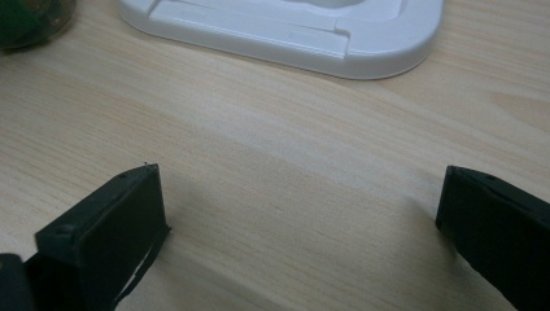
Q: I'd like the distance from the camera to the spot at pixel (511, 65). Roughly is fine. Answer in a sentence.
A: Measured from the camera, the spot at pixel (511, 65) is 0.13 metres away.
Q: I'd like the distance from the camera to the spot at pixel (352, 90). Roughly is fine. Answer in a sentence.
A: Measured from the camera, the spot at pixel (352, 90) is 0.12 metres away.
Q: I'd like the distance from the camera to the spot at pixel (125, 206). Roughly is fine. Answer in a sentence.
A: Measured from the camera, the spot at pixel (125, 206) is 0.07 metres away.
